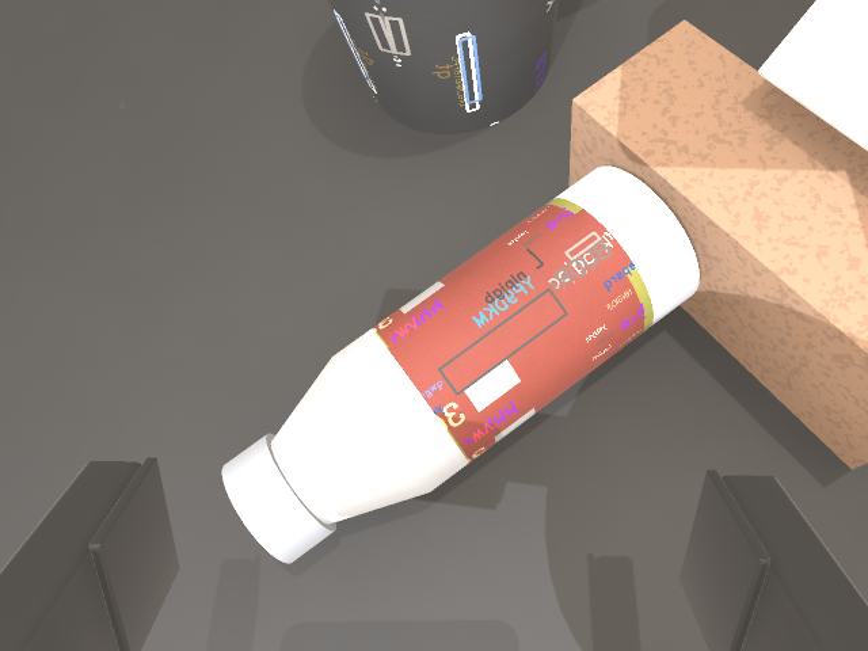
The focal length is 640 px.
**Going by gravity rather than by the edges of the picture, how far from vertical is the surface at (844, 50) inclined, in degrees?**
approximately 47 deg

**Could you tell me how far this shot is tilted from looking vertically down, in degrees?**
approximately 25 deg

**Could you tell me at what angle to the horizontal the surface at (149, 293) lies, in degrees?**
approximately 0 deg

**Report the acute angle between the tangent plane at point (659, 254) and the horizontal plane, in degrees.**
approximately 38 deg

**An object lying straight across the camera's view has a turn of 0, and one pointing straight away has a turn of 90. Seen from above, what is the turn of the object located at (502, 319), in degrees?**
approximately 35 deg

